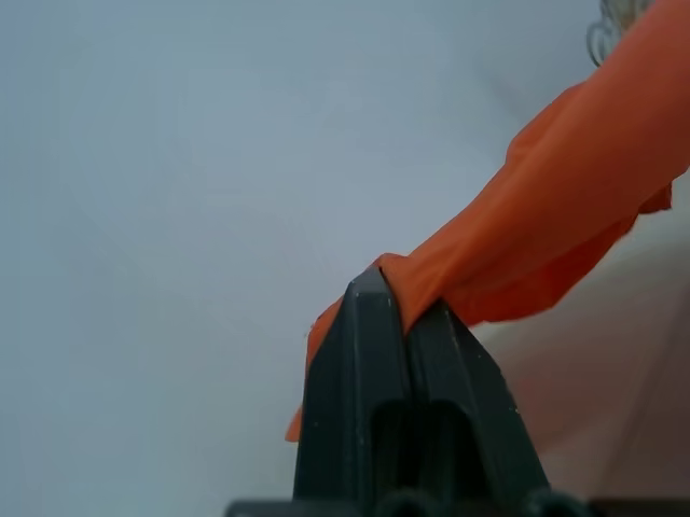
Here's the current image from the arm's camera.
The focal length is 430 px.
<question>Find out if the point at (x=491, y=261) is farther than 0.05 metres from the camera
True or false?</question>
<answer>true</answer>
